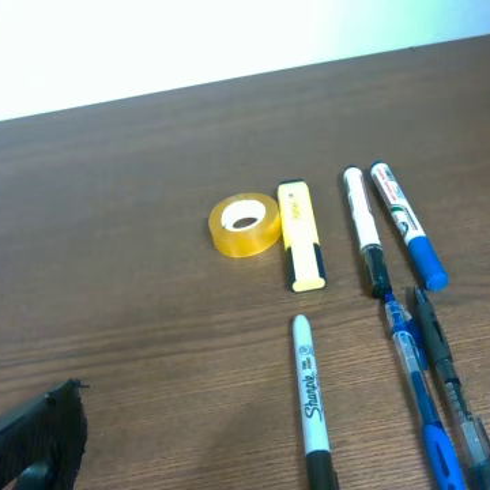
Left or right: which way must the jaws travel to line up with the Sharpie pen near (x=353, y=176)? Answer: Right, judging by the image.
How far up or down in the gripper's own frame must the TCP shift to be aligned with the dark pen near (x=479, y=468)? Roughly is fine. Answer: The TCP, moving up or down in the end effector's frame to center on the dark pen near (x=479, y=468), needs to go 109 mm down.
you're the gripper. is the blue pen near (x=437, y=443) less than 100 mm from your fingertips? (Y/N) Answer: N
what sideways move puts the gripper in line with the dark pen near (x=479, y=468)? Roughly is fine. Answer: Estimate: 82 mm right.
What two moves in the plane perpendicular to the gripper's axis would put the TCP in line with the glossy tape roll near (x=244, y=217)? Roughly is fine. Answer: The gripper should go 47 mm left and 55 mm down.
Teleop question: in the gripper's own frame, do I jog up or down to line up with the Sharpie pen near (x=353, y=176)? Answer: In the gripper's frame, pointing straight at the Sharpie pen near (x=353, y=176) requires the gripper to move down.
